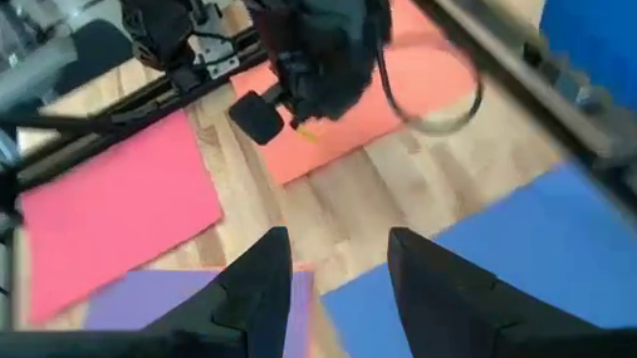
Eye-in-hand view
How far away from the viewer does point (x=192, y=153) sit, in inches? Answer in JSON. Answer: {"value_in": 24.2}
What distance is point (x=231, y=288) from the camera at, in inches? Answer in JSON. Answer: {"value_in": 2.7}
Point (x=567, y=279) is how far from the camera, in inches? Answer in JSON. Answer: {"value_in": 15.9}
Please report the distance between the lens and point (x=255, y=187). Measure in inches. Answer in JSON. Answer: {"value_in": 21.9}
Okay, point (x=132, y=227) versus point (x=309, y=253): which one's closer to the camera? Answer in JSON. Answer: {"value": "point (x=309, y=253)"}
